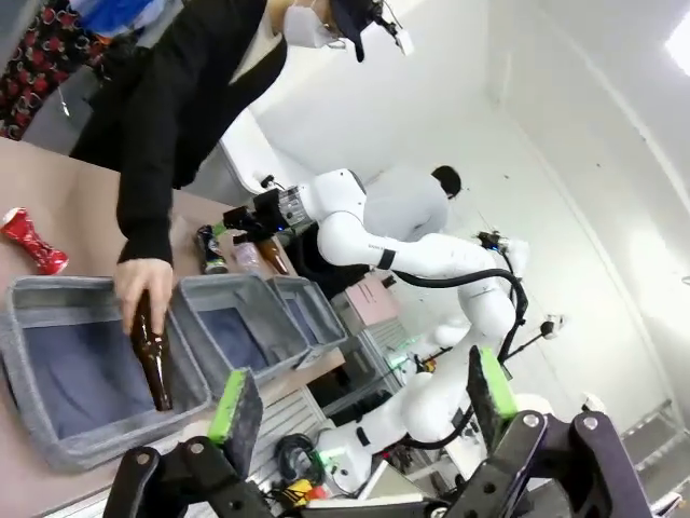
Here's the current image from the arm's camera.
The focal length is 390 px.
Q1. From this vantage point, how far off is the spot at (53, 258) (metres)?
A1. Estimated at 0.452 metres.

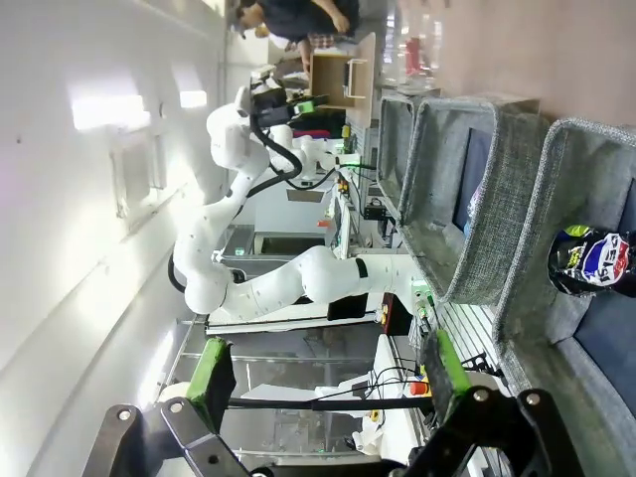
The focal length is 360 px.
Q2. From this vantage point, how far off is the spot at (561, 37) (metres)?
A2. Estimated at 0.274 metres.

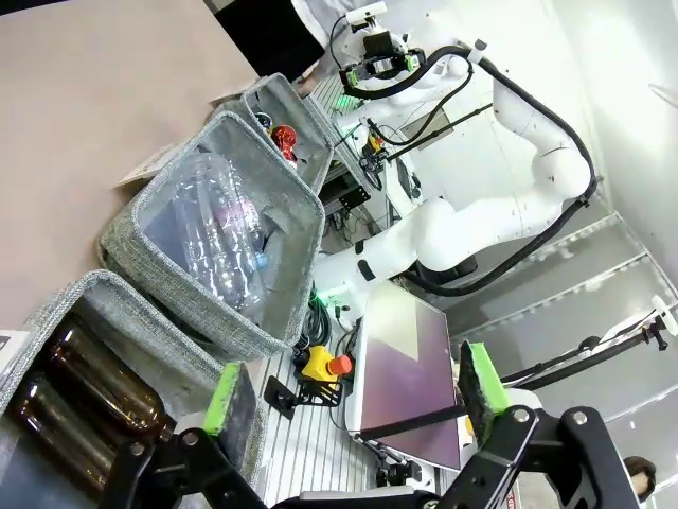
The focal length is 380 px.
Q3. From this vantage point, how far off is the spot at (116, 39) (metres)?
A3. Estimated at 0.454 metres.

